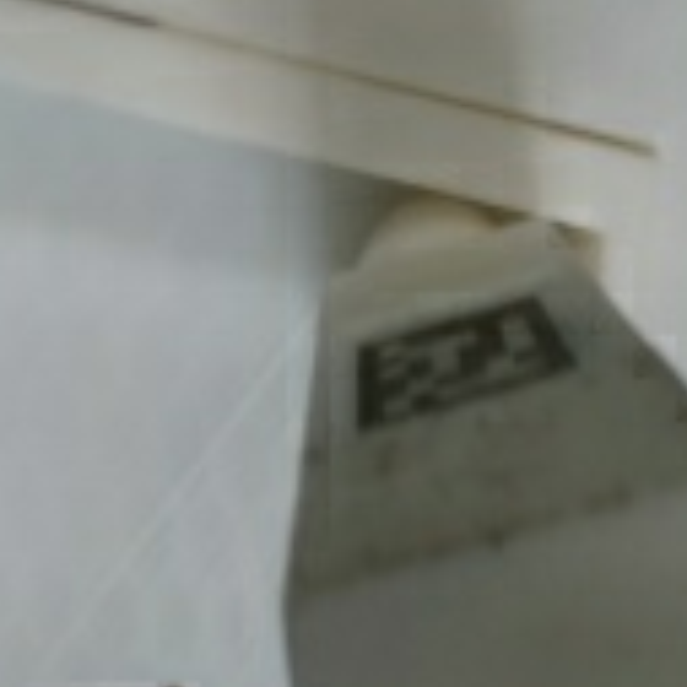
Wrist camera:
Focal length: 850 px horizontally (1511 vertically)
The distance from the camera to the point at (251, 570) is 15.2 cm.
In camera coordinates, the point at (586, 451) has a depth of 6.2 cm.
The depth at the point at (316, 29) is 11.4 cm.
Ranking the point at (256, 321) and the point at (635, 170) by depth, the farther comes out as the point at (256, 321).
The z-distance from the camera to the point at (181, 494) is 15.0 cm.
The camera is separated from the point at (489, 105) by 11.4 cm.
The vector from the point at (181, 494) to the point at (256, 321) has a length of 2.2 cm.
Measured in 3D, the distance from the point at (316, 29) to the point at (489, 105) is 2.4 cm.
